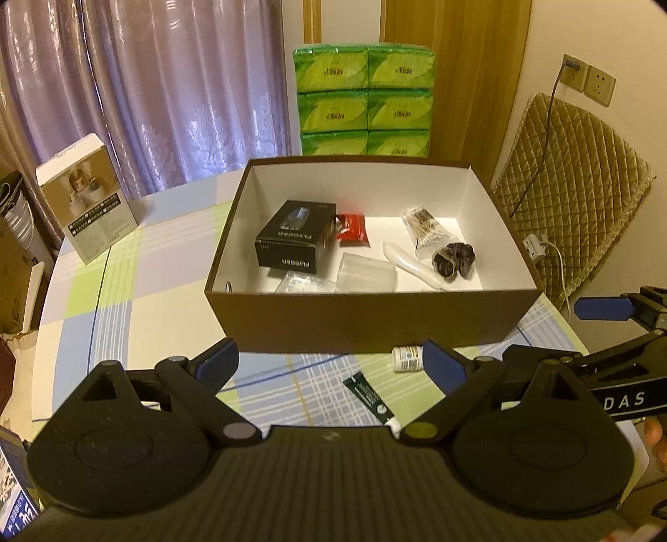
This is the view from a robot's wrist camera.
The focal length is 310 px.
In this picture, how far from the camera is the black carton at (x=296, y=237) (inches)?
14.9 in

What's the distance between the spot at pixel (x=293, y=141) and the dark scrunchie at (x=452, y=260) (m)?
1.224 m

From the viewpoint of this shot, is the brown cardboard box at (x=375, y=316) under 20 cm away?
no

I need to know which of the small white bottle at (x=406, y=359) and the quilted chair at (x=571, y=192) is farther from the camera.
the quilted chair

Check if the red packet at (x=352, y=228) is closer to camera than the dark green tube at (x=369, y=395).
no

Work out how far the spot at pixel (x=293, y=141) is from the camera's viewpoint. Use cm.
141.1 cm

